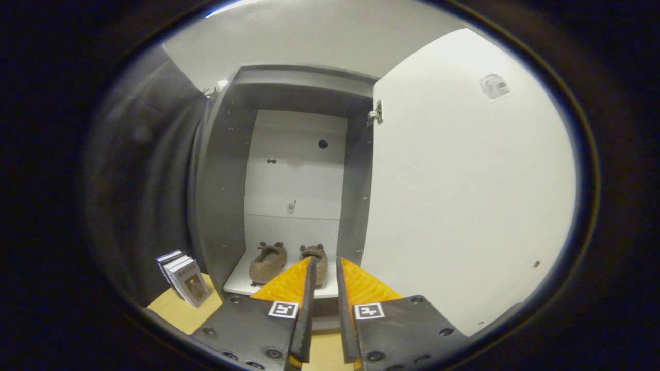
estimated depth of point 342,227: 562 millimeters
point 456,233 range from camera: 147 millimeters
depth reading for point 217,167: 307 millimeters
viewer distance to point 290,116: 565 millimeters
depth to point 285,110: 548 millimeters
